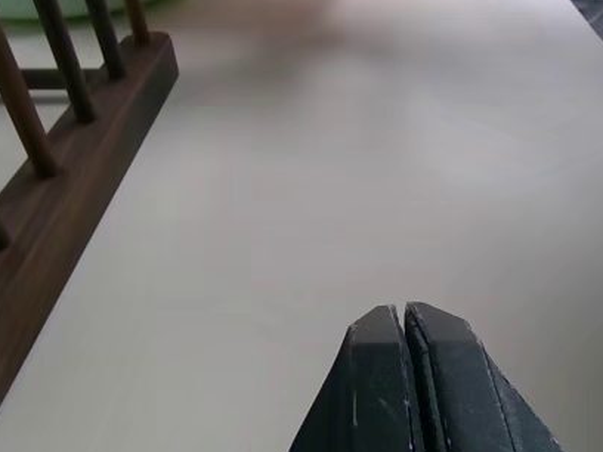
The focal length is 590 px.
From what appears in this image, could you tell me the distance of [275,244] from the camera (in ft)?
0.65

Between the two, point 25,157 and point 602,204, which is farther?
point 25,157

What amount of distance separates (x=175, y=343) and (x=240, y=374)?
0.02m

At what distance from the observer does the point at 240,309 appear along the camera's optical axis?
0.570 feet

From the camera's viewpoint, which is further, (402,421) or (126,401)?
(126,401)

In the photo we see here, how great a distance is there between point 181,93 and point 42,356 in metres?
0.16

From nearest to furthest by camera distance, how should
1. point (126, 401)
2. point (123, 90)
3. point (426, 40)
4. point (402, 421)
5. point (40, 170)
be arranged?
1. point (402, 421)
2. point (126, 401)
3. point (40, 170)
4. point (123, 90)
5. point (426, 40)

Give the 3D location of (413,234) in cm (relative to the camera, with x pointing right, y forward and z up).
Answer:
(3.8, 19.6, -0.3)

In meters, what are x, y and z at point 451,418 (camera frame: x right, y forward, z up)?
(0.017, 0.065, -0.022)

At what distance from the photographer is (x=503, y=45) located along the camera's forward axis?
32.3 cm

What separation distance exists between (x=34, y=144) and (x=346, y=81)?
15.5 centimetres

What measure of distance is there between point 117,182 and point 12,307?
82 mm

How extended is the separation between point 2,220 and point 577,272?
0.18m

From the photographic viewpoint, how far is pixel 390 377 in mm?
72

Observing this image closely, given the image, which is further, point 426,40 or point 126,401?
point 426,40

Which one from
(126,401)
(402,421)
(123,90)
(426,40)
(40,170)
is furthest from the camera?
(426,40)

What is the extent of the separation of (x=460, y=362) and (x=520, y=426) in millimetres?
11

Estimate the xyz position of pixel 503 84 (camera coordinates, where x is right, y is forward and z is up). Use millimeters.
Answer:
(99, 284, 69)

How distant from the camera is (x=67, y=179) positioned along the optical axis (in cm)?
19.8

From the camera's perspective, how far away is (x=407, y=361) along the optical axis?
0.249ft

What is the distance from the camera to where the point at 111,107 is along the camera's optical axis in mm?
234

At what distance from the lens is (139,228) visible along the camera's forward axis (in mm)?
210

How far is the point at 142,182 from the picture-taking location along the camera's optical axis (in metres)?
0.23
